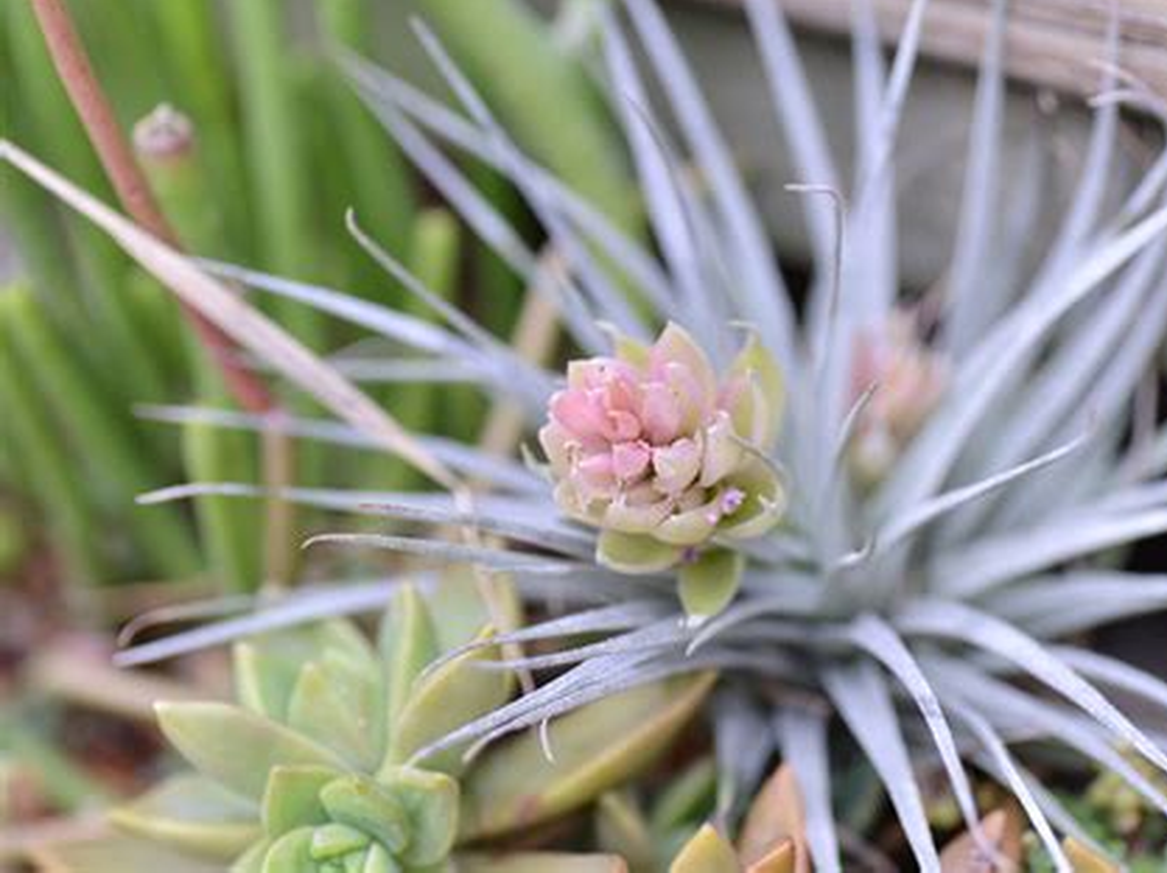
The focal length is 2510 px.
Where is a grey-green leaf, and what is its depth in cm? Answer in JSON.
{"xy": [577, 756], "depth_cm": 37.3}
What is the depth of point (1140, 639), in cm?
46.1
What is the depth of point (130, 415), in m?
0.455
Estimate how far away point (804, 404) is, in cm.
39.4
